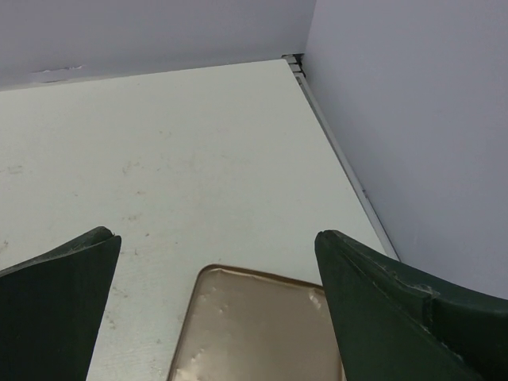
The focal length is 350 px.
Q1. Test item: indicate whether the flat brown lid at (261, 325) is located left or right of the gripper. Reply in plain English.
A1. To center on the flat brown lid at (261, 325), the arm must translate right.

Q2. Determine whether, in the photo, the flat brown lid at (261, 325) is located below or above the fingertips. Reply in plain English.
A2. The flat brown lid at (261, 325) appears below the fingertips in the photo.

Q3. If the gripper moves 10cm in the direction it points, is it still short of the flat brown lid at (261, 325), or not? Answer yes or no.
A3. No.

